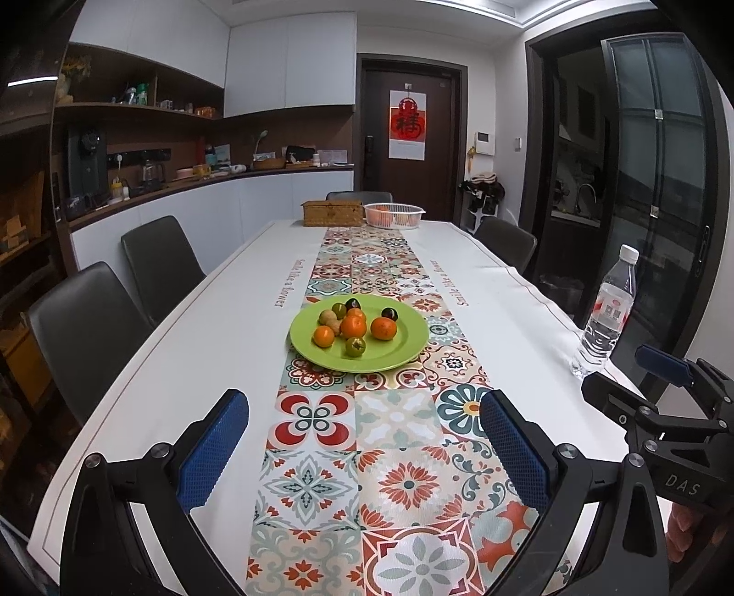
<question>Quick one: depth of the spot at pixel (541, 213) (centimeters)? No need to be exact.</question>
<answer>170</answer>
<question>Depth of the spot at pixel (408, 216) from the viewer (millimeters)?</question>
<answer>1065</answer>
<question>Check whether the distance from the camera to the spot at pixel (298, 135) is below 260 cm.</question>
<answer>yes</answer>
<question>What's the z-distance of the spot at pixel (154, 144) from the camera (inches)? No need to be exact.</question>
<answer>47</answer>
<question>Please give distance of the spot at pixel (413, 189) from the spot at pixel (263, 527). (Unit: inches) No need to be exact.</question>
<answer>102</answer>
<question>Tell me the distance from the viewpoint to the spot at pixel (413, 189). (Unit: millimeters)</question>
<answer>2357</answer>
